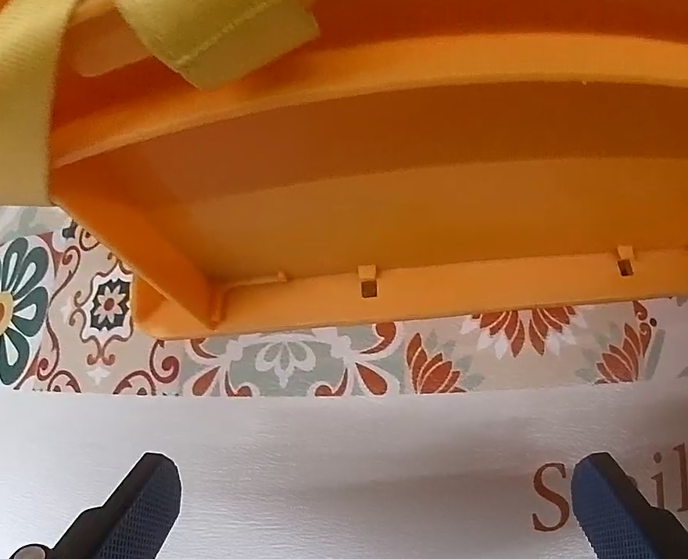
dist the orange box at (398, 135) to the point at (502, 114) = 2.4 centimetres
the tiled cloth at (15, 307) farther than the white mat at (351, 495) by = 7.1 centimetres
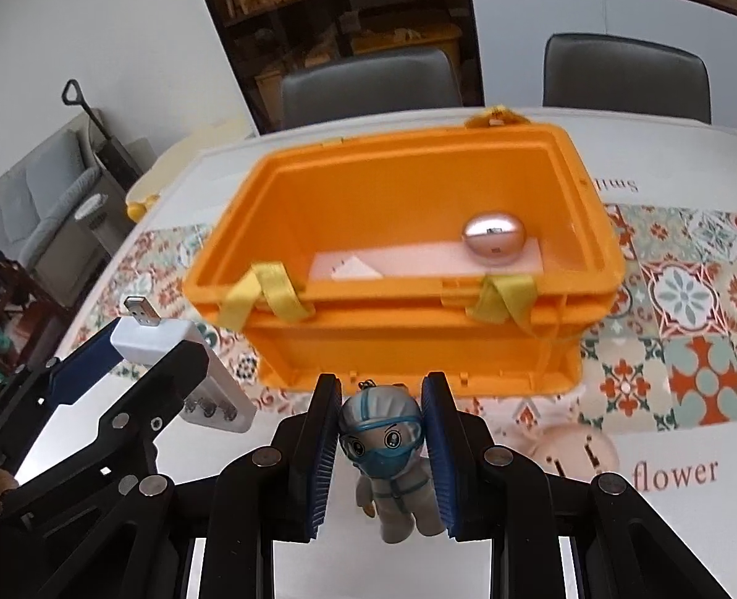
dist the point at (308, 125) to the pink egg-shaped gadget at (496, 235) = 56.3 centimetres
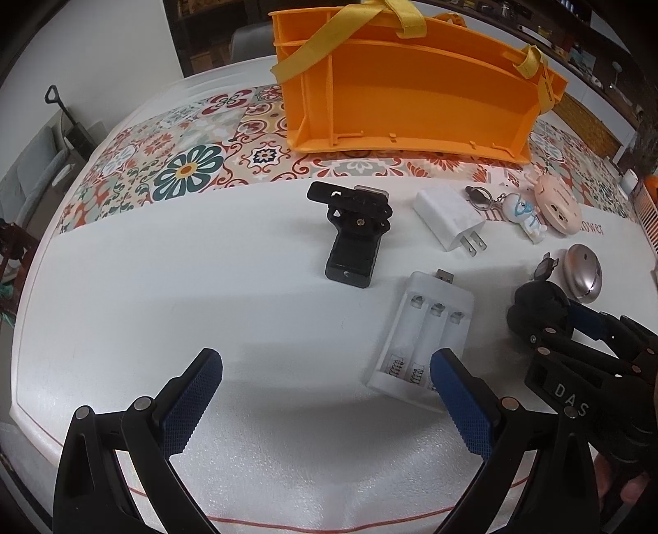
dist the white tabletop at (206, 263) to the black clip at (354, 230) = 11.0 centimetres
